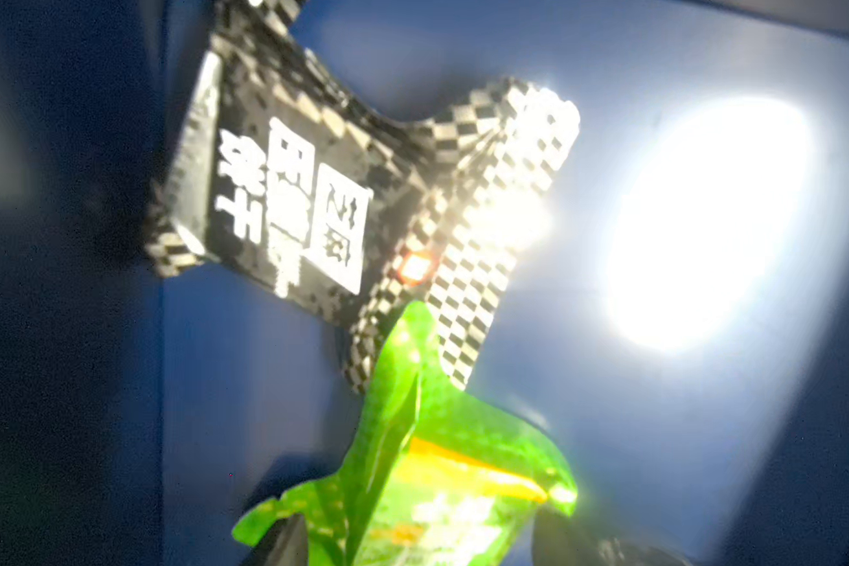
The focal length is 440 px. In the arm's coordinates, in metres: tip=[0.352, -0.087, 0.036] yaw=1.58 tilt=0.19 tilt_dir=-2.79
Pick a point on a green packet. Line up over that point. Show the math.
Green packet: at (416, 509)
Where the gripper would land: (426, 525)
Error right in the picture ≈ -0.002 m
Error up in the picture ≈ 0.007 m
Picture right, in the arm's axes = (cos(yaw), sin(yaw)) = (cos(1.58), sin(1.58)) = (-0.009, 1.000)
Picture up, in the arm's axes = (-sin(yaw), cos(yaw)) = (-1.000, -0.009)
Move = error right × picture right + error up × picture up = -0.002 × (-0.009, 1.000) + 0.007 × (-1.000, -0.009) = (-0.007, -0.002) m
Target = tip + move = (0.352, -0.087) + (-0.007, -0.002) = (0.345, -0.089) m
Length of the move = √((-0.007)² + (-0.002)²) = 0.007 m
Lined up to begin with (within 0.02 m)? 0.007 < 0.02, so yes
